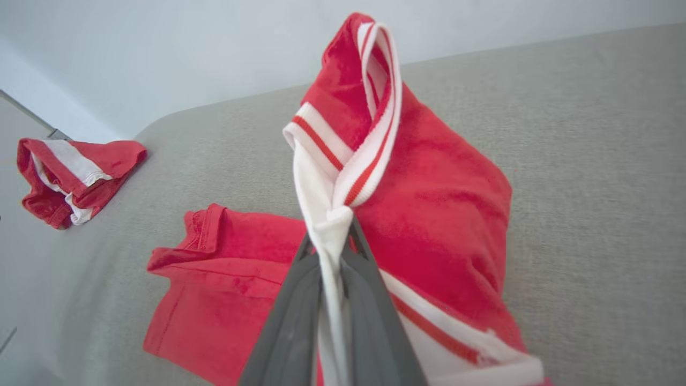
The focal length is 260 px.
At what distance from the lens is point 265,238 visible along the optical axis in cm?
23.7

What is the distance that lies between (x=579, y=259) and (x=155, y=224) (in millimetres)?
424

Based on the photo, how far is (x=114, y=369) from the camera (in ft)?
0.814

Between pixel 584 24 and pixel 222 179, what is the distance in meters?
0.588

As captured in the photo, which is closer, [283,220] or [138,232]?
[283,220]

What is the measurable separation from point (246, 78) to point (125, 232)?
48.0 centimetres

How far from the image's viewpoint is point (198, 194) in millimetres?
330

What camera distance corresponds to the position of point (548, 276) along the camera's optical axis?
6.30 inches

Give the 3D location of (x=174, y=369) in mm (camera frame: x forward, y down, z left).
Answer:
(224, 138, 148)

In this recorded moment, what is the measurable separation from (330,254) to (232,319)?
180 millimetres

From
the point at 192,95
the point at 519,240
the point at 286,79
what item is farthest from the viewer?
the point at 192,95

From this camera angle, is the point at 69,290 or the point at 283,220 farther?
the point at 69,290

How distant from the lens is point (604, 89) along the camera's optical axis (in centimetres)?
22.1

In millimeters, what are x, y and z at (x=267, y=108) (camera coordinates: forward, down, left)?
(411, -162, 120)

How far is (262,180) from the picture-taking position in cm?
30.0

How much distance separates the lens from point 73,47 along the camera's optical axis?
715 millimetres

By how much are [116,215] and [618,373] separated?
55.9cm

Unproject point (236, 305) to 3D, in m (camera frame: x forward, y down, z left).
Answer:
(0.228, 0.081, 0.093)

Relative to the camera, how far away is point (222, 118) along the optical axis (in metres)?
0.447

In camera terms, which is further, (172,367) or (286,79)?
(286,79)

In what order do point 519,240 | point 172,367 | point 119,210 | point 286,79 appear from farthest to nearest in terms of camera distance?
point 286,79
point 119,210
point 172,367
point 519,240

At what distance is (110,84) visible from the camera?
2.641 feet

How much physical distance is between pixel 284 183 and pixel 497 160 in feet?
0.668
